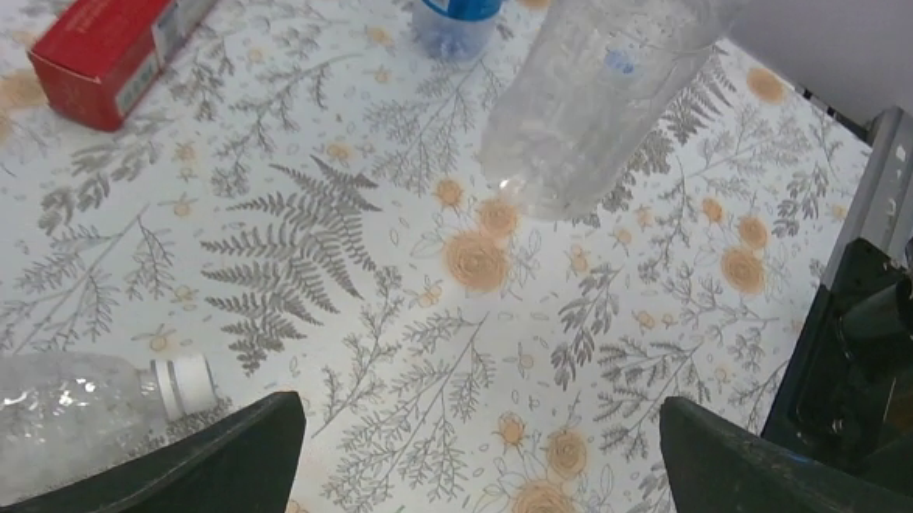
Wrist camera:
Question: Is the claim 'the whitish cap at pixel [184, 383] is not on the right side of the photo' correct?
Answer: yes

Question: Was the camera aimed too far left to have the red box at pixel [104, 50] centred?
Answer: no

